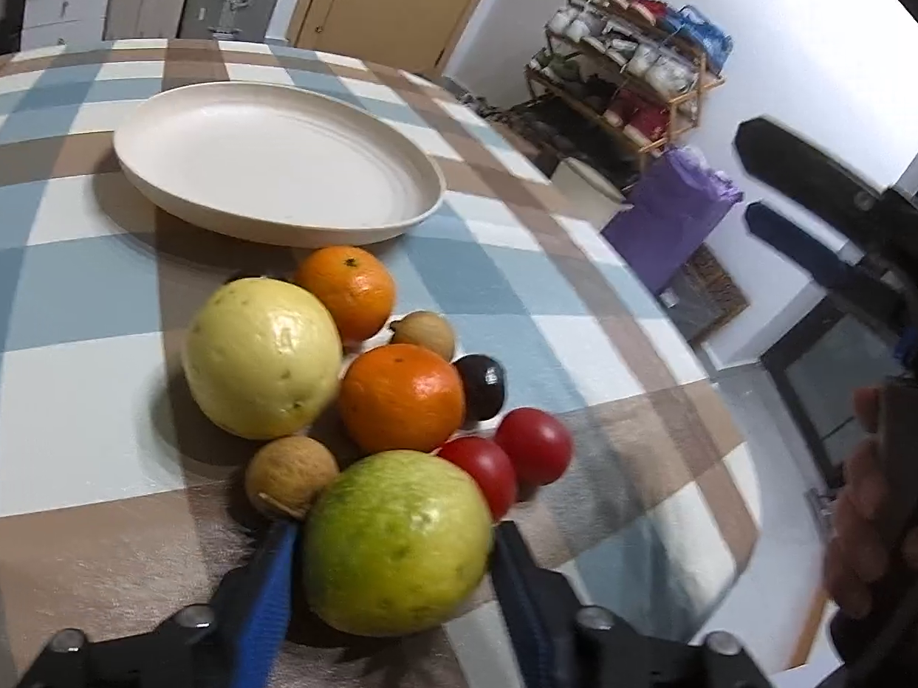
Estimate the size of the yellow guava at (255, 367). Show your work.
Physical size ≈ 4.6 cm
Endpoints: (209, 420), (316, 298)
Apparent size = √((316 - 209)² + (420 - 298)²) = 162 px
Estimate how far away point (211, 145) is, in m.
0.227
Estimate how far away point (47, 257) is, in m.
0.147
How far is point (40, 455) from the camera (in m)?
0.110
